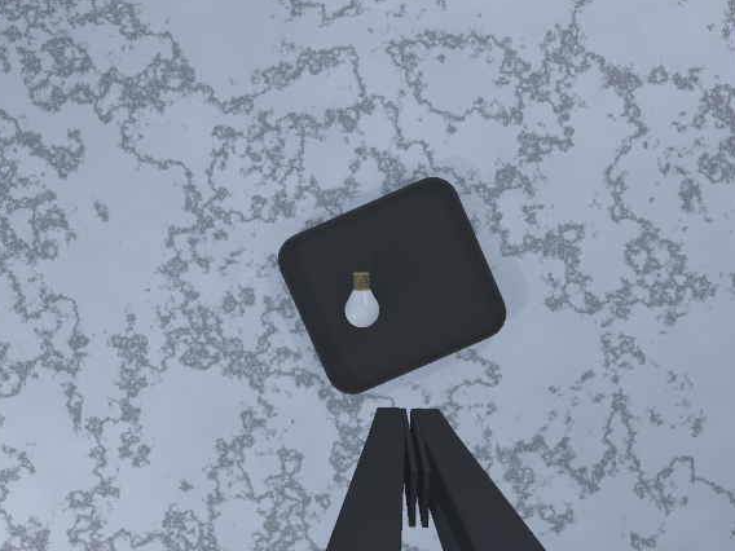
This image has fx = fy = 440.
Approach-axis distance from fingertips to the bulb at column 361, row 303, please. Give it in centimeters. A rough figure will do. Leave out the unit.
18
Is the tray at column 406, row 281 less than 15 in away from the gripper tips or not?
Yes
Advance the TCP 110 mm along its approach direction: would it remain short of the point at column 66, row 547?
Yes
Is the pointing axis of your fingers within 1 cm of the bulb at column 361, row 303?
No
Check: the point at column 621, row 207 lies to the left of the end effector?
No
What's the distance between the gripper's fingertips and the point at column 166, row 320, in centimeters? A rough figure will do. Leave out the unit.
27
